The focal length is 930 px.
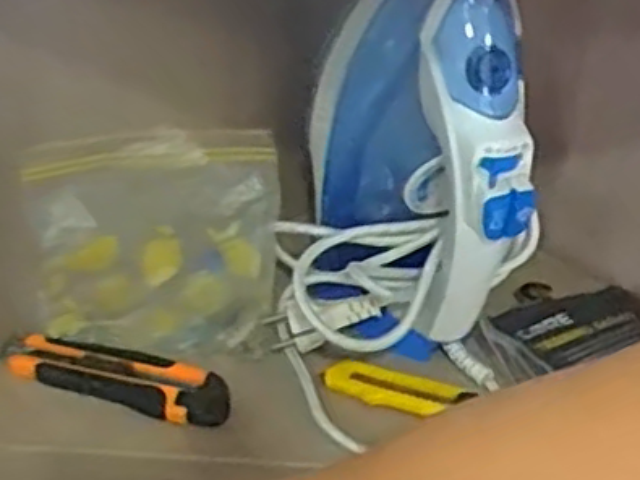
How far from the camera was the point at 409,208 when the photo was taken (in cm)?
58.7

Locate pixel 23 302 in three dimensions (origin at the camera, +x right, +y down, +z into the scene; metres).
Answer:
(-0.184, 0.039, 0.590)

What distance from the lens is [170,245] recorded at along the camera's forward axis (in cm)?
60.7

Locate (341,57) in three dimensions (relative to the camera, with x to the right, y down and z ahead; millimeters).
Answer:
(12, -107, 548)

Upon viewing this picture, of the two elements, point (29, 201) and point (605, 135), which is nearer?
point (29, 201)

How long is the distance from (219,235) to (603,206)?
0.934 ft

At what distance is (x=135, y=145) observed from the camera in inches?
22.89

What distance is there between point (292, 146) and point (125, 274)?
0.14 meters

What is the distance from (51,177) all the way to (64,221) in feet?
0.10

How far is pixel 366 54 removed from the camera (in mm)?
532

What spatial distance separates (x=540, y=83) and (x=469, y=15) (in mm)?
159

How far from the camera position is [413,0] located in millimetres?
497

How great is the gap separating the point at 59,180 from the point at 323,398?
0.21 m

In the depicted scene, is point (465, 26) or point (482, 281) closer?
point (465, 26)

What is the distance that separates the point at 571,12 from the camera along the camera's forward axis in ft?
1.81

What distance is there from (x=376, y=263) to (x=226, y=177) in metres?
0.11

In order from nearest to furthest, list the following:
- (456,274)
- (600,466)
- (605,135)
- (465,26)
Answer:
1. (600,466)
2. (465,26)
3. (456,274)
4. (605,135)

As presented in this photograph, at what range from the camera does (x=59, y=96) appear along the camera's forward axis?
1.807 feet

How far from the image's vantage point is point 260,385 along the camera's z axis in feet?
1.95

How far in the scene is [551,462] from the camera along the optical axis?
0.27 metres

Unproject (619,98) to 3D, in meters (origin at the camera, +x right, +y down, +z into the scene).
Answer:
(0.195, -0.093, 0.600)

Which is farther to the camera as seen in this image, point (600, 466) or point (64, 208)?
point (64, 208)

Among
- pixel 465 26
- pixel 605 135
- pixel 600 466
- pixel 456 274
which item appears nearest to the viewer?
pixel 600 466
